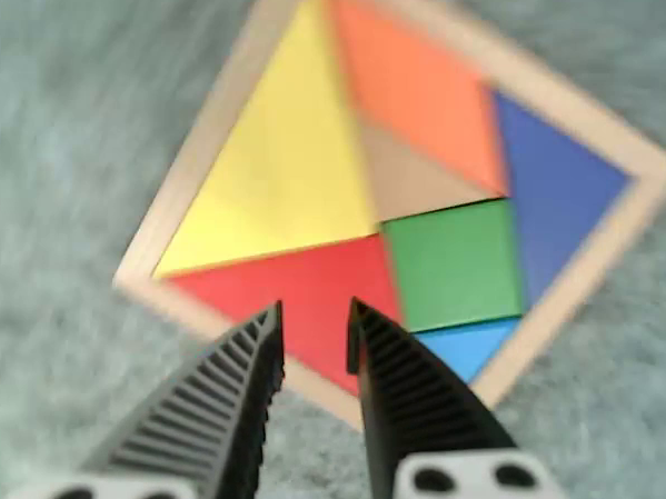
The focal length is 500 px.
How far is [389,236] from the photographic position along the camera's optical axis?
5.52 inches

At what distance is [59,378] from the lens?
17.6 cm

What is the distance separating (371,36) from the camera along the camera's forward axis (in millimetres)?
126

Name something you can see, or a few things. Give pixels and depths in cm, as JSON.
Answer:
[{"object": "green square", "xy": [456, 262], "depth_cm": 14.1}, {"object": "tan triangle", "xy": [411, 179], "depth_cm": 13.5}, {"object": "dark blue triangle", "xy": [550, 190], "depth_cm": 13.6}, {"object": "yellow triangle", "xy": [272, 173], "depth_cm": 13.7}, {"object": "red triangle", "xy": [306, 290], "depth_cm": 14.8}]

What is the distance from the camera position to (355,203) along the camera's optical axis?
137 mm

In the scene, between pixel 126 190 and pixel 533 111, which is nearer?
pixel 533 111

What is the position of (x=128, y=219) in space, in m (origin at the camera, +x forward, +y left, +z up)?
(0.157, 0.063, 0.009)

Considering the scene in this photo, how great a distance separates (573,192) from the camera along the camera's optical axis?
136mm

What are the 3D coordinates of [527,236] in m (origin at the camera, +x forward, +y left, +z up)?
(0.140, -0.054, 0.004)

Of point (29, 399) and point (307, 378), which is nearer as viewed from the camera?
point (307, 378)

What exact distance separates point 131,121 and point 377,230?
76mm

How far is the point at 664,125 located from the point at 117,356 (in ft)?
0.586

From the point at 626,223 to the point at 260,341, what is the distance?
0.104m

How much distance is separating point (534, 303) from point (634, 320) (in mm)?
34

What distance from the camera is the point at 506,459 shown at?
7.6 centimetres

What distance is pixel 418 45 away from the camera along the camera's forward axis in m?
0.126

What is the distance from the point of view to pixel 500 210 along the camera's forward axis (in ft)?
0.451

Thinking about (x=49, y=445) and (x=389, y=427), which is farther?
(x=49, y=445)
